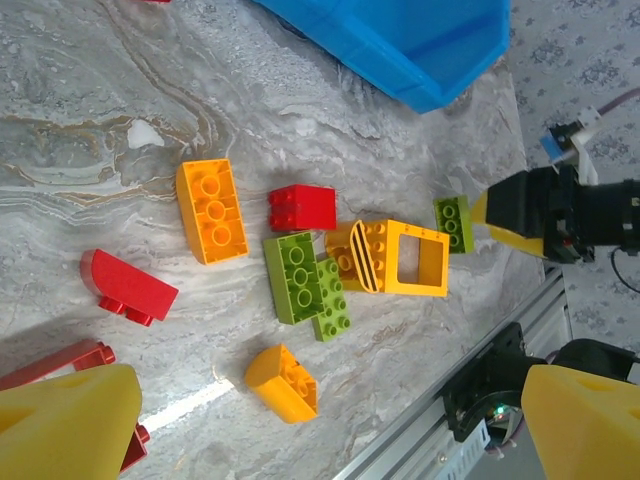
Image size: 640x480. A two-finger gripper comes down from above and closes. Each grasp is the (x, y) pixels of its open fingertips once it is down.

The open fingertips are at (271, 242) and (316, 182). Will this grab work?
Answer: Yes

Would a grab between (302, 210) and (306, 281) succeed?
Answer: No

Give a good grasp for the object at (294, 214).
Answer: [[293, 177], [296, 247]]

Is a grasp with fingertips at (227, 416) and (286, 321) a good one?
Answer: No

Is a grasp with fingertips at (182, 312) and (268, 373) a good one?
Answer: No

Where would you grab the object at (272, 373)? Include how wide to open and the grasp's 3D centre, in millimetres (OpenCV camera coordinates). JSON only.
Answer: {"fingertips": [[252, 417], [302, 349]], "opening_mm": 59, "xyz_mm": [-34, 103, 285]}

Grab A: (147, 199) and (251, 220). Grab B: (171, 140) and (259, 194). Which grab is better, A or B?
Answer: A

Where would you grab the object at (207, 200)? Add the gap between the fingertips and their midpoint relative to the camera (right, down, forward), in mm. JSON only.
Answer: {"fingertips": [[164, 220], [240, 206]], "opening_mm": 54, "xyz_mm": [-79, -18, 259]}

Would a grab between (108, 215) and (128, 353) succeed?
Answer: No

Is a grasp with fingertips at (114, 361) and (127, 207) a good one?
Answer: No

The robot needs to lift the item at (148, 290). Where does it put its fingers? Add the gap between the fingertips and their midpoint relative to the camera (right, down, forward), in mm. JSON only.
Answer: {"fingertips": [[64, 231], [165, 332]], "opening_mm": 79, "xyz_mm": [-117, 25, 220]}

